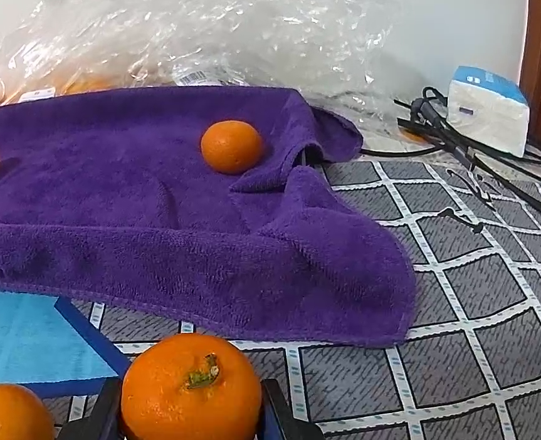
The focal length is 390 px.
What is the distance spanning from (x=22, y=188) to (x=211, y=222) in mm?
151

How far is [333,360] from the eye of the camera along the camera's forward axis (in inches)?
5.72

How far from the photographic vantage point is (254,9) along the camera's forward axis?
1.160 ft

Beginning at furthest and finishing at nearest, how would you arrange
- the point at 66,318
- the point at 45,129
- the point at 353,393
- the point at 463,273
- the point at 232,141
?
the point at 45,129, the point at 232,141, the point at 463,273, the point at 66,318, the point at 353,393

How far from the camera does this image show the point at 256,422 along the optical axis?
9.2 cm

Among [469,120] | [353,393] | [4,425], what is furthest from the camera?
[469,120]

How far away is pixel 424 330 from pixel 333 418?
0.061m

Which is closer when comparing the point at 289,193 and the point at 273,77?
the point at 289,193

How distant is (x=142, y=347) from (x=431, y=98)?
43.9 centimetres

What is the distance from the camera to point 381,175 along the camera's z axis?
260 mm

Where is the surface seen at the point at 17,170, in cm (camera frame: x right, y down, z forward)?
(-19.9, -4.9, 26.3)

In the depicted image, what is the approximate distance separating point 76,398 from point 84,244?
64 millimetres

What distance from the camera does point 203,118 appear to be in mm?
310

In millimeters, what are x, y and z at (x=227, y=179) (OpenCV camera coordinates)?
(-26, -26, 243)

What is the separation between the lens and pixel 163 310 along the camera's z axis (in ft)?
0.514

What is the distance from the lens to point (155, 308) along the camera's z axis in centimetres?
15.7

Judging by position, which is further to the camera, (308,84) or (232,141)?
(308,84)

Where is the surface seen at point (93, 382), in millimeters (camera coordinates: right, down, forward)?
(-69, 63, 130)

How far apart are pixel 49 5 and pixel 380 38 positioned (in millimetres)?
351

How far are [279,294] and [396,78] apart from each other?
42.3cm

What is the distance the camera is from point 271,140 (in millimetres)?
273

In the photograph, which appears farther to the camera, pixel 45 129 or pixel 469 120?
pixel 469 120

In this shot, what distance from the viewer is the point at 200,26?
36.9 centimetres
